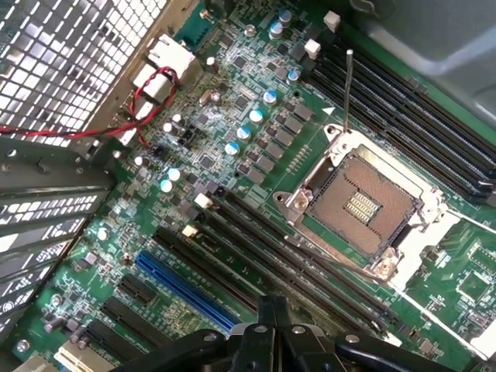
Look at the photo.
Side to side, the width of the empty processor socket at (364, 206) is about 0.058 m.
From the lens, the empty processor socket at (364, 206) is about 0.204 m away.
